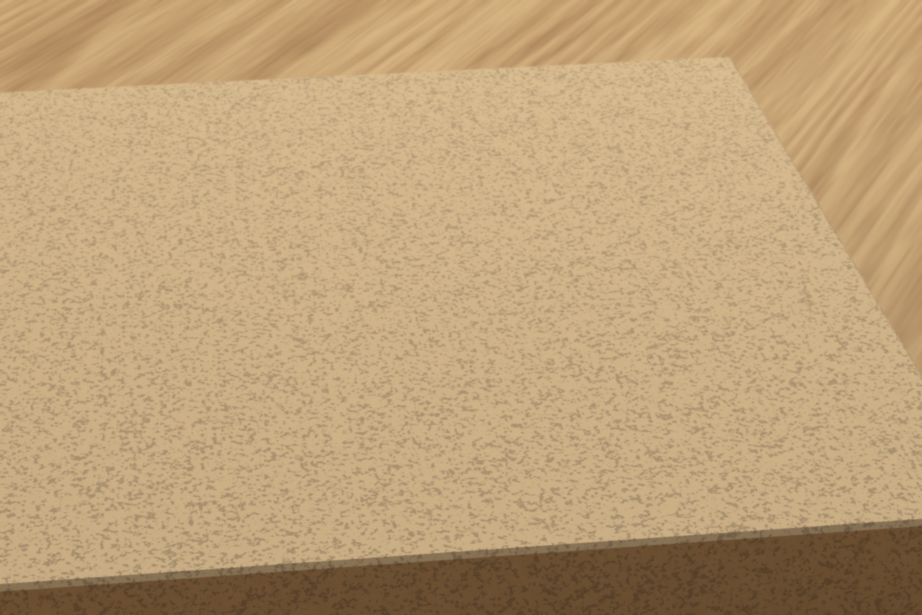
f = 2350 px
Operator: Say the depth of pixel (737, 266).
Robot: approx. 43.5 cm
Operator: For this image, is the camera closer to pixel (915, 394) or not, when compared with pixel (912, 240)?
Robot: yes
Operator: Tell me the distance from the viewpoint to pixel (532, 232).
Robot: approx. 44.8 cm
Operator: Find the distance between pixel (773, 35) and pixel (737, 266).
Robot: approx. 21.1 cm
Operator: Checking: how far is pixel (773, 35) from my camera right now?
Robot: approx. 63.3 cm
